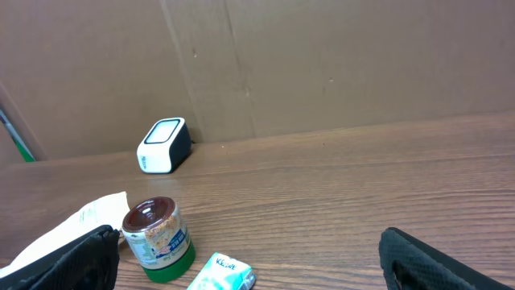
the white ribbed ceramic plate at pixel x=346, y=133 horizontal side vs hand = No white ribbed ceramic plate in view
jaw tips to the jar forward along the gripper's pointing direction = 0.149 meters
